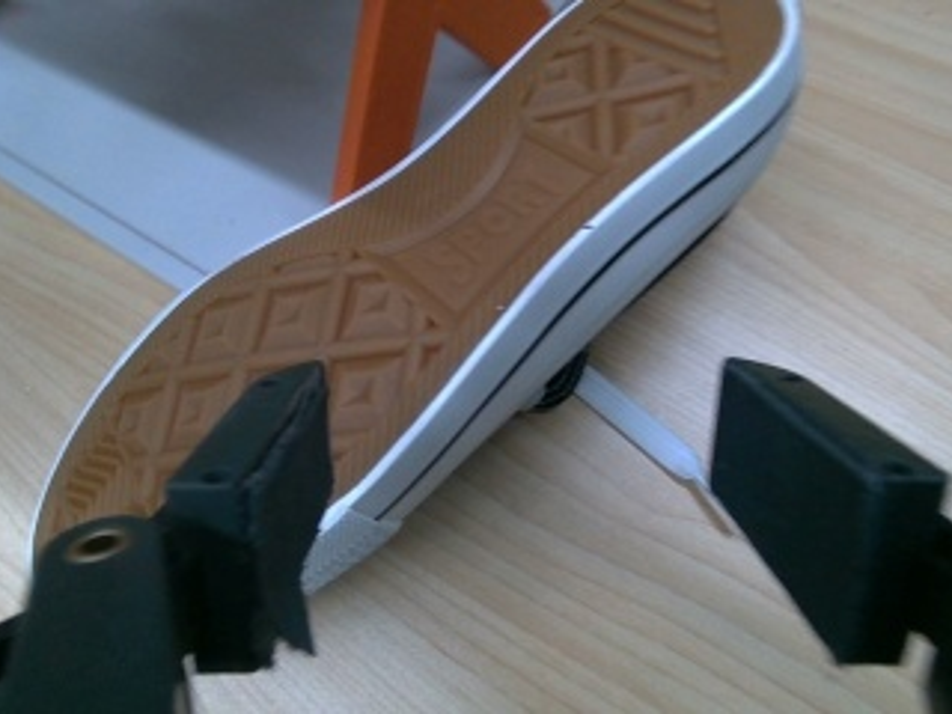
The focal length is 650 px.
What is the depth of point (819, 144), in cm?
24.2
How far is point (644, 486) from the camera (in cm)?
19.8
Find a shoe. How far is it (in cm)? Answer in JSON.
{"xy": [450, 284], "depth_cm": 15.1}
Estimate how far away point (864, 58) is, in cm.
25.6
